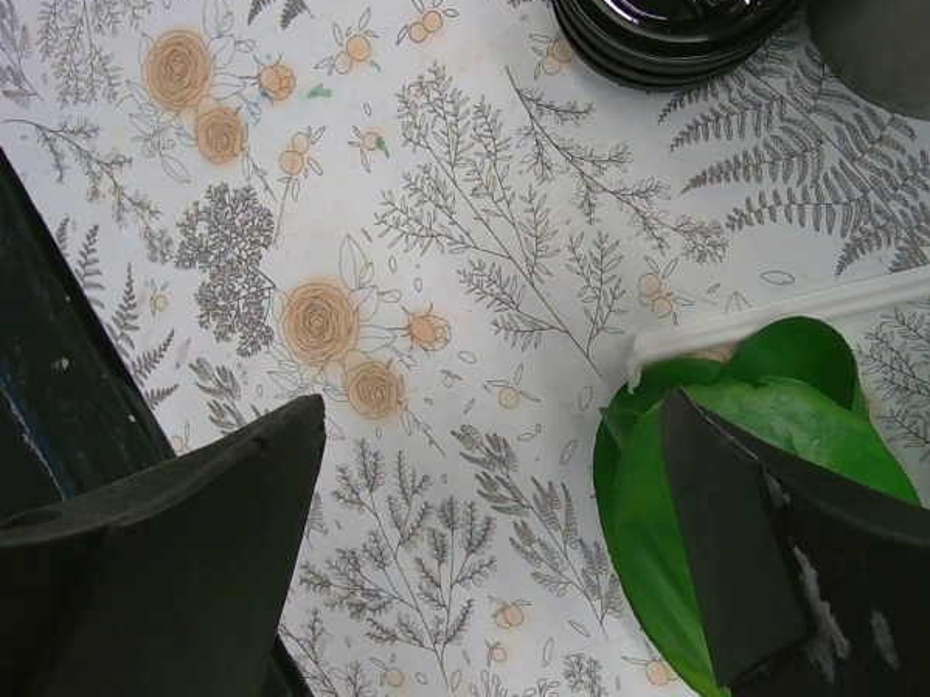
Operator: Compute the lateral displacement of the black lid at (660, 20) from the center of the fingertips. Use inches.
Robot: 2.2 in right
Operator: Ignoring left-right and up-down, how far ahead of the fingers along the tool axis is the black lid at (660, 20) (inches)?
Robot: 5.0 in
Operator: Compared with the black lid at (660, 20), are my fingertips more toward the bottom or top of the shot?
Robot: bottom
